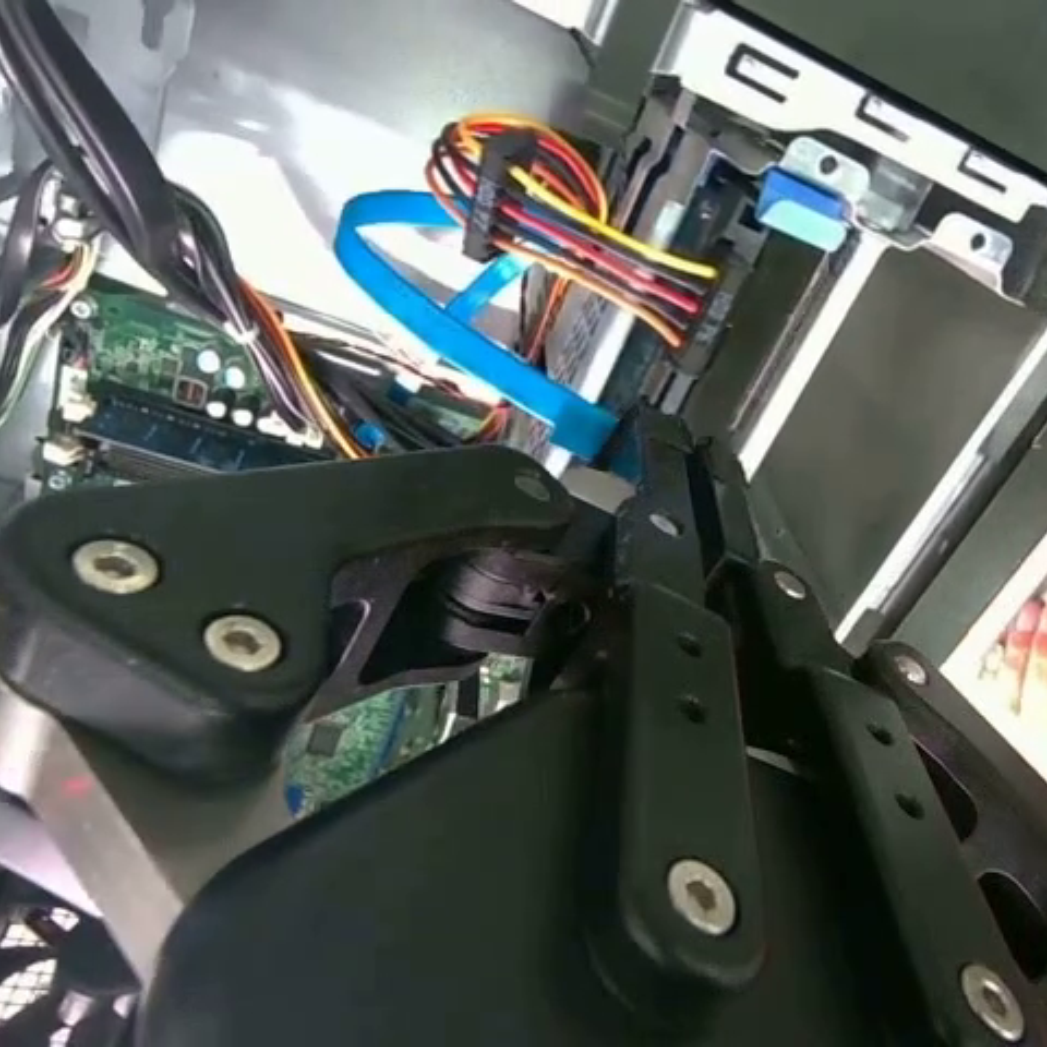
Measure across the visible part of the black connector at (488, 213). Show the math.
Real span ~ 2.6 cm
Edge pixels: (473, 259), (515, 131)
Apparent span = sqrt((515 - 473)**2 + (259 - 131)**2) = 135 px
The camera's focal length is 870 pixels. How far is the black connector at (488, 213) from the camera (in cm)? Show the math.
Distance = focal length * real span / apparent span = 870 * 2.6 / 135 = 16.8 cm
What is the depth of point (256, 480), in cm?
8.6
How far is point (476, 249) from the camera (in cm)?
17.4
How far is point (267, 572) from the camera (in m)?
0.077
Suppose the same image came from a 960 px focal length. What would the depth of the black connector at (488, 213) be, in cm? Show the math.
Distance = focal length * real span / apparent span = 960 * 2.6 / 135 = 18.5 cm
